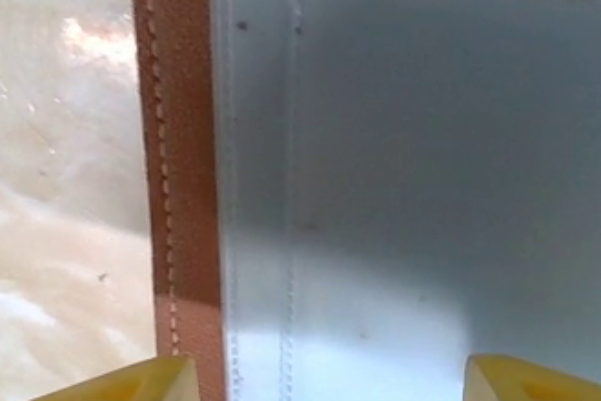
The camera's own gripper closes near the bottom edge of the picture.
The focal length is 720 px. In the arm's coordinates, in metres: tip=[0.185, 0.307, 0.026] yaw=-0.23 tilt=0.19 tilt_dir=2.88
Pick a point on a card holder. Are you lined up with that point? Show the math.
Card holder: at (348, 246)
Where the gripper would land: (346, 325)
Error right in the image ≈ 0.000 m
Error up in the image ≈ 0.013 m
Image right, in the arm's axes = (cos(yaw), sin(yaw)) = (cos(-0.23), sin(-0.23)) = (0.974, -0.228)
Image up, in the arm's axes = (-sin(yaw), cos(yaw)) = (0.228, 0.974)
Move = error right × image right + error up × image up = 0.000 × (0.974, -0.228) + 0.013 × (0.228, 0.974) = (0.003, 0.013) m
Goal = tip + move = (0.185, 0.307) + (0.003, 0.013) = (0.188, 0.320) m
Distance to move = √(0.003² + 0.013²) = 0.013 m
Lined up (within 0.02 m)? 0.013 < 0.02, so yes
